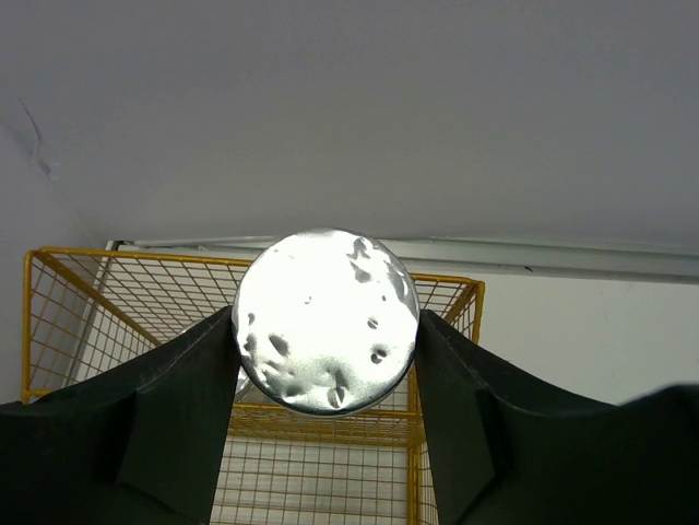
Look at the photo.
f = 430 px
Where along the depth axis is pixel column 487, row 137, counting from the camera, in inches?

14.1 in.

Need depth of pixel column 655, row 323 from the camera. Use inches.

18.6 in.

Depth of pixel column 501, row 210 minus depth of pixel column 616, row 65, in inches?

6.6 in.

